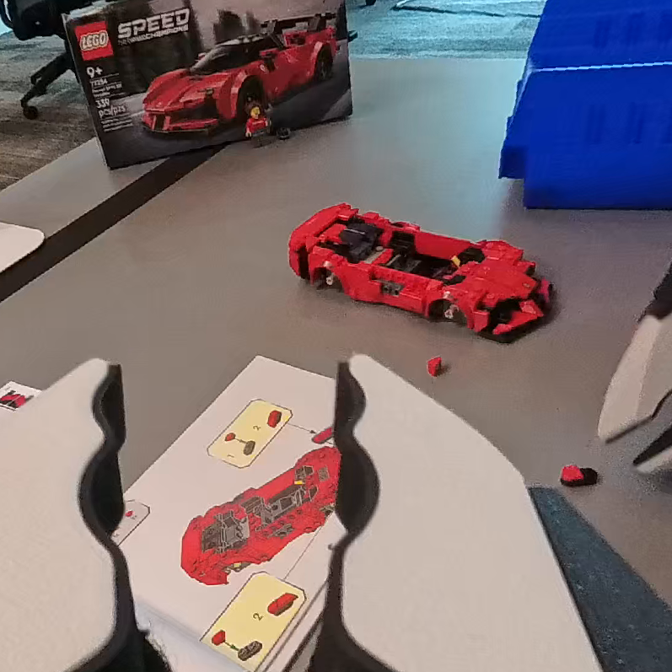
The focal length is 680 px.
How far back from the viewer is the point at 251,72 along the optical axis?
2.295ft

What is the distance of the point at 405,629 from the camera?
2.83 inches

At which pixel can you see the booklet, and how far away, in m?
(236, 513), 0.323 m

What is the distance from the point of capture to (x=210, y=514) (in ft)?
1.056

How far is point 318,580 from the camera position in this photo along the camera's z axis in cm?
29.0

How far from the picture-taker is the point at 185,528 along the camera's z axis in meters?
0.316

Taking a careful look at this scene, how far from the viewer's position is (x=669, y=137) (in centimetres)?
49.4

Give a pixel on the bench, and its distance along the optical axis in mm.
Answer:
(485, 513), 90 mm

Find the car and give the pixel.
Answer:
(416, 271)

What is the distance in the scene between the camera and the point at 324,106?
29.00 inches
